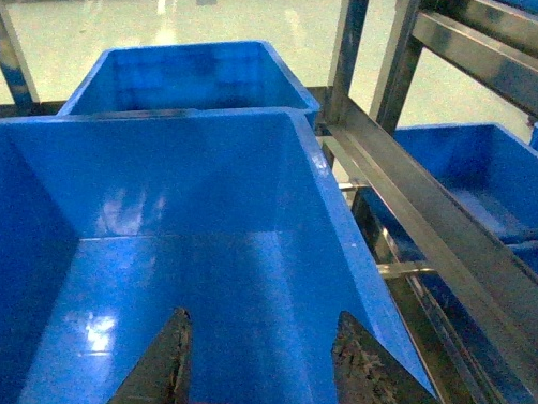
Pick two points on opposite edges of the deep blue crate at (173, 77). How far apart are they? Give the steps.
Real size ≈ 34.7 cm
Endpoints: (87, 74), (301, 83)
Size in the image = sqrt((301 - 87)^2 + (83 - 74)^2) = 214 px
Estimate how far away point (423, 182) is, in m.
0.633
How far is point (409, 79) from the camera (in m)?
0.856
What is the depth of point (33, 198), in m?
0.522
